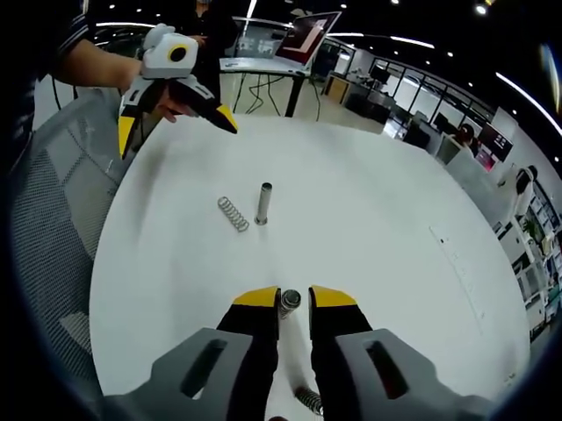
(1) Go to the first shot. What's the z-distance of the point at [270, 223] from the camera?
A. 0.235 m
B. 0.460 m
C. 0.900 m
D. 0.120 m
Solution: A.
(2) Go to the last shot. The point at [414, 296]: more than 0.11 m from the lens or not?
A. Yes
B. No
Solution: A.
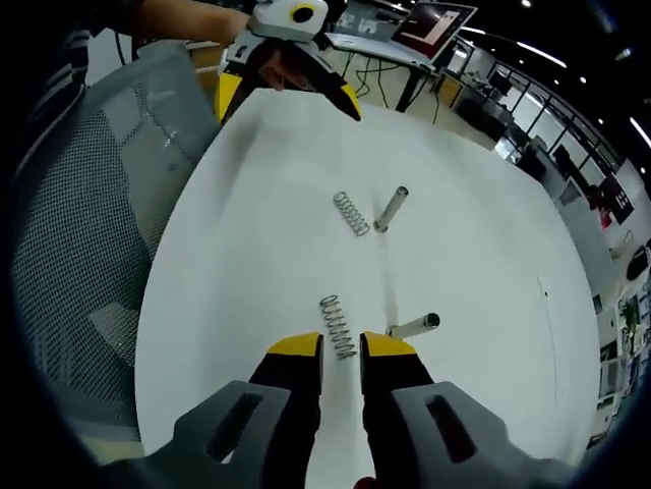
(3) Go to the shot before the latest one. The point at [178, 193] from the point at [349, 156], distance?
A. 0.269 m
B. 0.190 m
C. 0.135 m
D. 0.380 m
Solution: D.
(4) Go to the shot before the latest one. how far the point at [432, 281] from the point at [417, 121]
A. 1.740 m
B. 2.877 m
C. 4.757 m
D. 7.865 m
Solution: C.
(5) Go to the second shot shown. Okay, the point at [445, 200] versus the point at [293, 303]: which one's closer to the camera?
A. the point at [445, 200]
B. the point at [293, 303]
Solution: B.
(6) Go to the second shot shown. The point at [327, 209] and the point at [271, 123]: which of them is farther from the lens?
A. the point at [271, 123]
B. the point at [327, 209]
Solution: A.
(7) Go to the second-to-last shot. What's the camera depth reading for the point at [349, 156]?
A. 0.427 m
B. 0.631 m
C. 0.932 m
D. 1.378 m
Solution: A.
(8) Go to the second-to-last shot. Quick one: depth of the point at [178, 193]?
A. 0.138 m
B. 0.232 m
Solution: B.
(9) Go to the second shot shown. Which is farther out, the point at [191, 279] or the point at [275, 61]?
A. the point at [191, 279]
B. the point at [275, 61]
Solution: B.
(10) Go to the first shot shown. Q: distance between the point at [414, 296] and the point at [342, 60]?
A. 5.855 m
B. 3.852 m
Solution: A.
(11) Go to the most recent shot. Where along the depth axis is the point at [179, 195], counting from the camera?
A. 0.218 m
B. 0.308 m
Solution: A.
